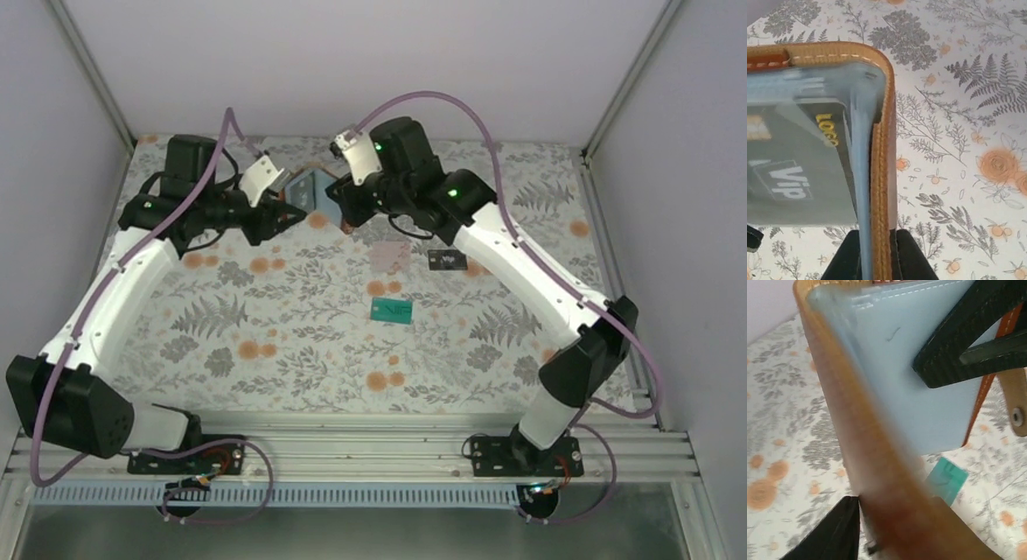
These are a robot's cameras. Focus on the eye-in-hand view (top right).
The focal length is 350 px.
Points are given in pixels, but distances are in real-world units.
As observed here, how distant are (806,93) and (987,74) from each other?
1.450 ft

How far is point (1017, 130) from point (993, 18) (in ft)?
0.64

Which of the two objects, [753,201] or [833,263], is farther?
[753,201]

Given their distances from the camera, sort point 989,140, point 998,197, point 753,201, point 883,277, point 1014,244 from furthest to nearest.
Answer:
point 989,140 → point 998,197 → point 1014,244 → point 753,201 → point 883,277

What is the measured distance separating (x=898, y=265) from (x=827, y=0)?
60.5 cm

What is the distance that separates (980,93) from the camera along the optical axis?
47.5 cm

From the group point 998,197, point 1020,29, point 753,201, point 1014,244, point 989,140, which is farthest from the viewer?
point 1020,29

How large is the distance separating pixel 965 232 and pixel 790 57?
361 millimetres

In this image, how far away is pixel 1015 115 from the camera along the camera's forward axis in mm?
454

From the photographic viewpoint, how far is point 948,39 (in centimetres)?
52.5

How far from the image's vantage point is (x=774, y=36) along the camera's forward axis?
58.1 centimetres

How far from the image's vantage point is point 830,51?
0.07 m

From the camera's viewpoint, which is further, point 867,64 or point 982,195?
point 982,195

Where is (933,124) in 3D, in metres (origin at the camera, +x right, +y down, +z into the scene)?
(0.061, -0.021, 0.464)

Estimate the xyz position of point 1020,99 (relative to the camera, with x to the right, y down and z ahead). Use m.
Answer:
(0.174, -0.053, 0.463)

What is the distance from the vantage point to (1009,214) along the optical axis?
0.40 m

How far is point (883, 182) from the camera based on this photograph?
0.251ft

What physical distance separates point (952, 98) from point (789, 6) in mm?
348

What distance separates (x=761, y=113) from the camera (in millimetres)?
88

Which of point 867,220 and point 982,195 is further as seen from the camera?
point 982,195

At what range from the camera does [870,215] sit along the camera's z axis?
7.4 centimetres

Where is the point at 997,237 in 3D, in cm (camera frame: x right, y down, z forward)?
(12.0, 10.6, 39.1)

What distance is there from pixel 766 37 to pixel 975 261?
1.539ft
